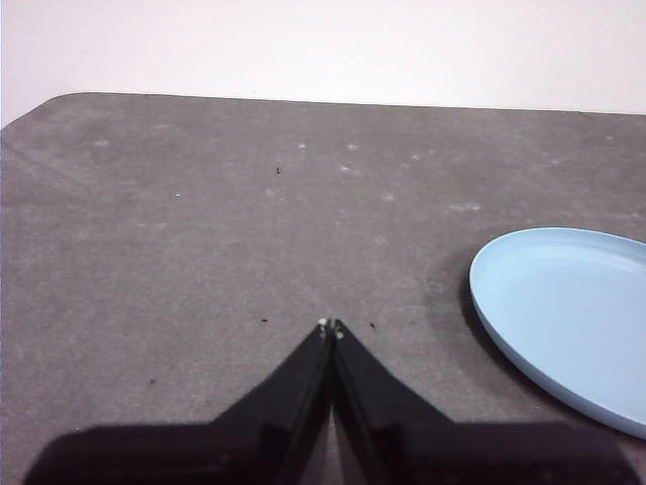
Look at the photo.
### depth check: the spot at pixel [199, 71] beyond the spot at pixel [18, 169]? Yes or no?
Yes.

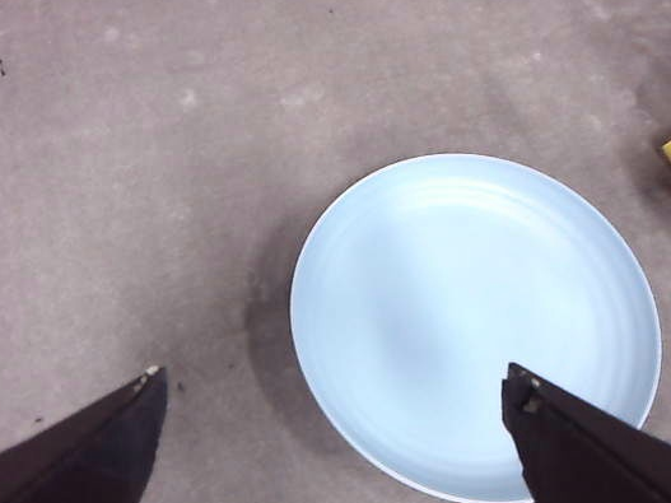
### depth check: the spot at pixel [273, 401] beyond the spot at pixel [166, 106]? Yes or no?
No.

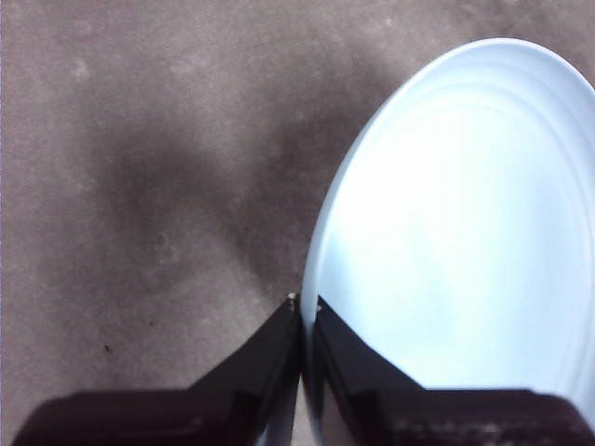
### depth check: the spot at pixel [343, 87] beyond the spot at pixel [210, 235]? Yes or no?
Yes.

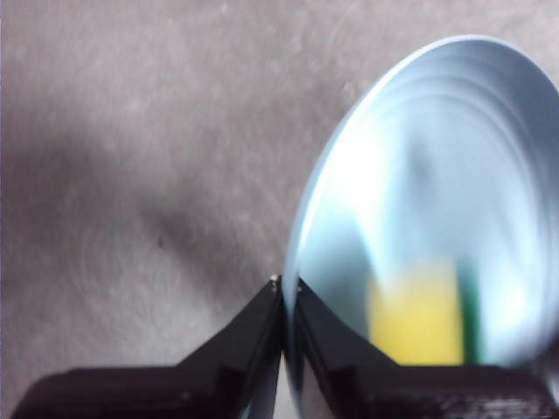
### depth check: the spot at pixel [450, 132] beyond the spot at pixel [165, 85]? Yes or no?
No.

